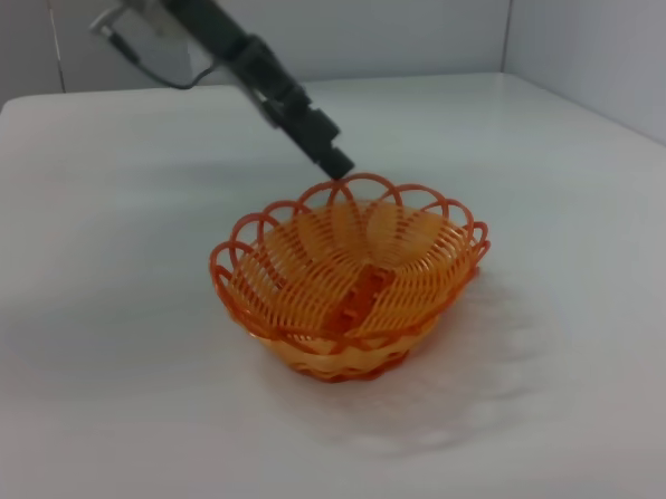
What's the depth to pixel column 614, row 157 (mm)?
About 607 mm
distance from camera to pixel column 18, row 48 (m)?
About 1.002 m
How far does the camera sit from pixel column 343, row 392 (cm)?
About 31.4 cm
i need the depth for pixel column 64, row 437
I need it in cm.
About 28.7 cm
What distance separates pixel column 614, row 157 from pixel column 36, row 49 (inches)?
About 32.4 in
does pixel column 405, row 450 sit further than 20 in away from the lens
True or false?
False
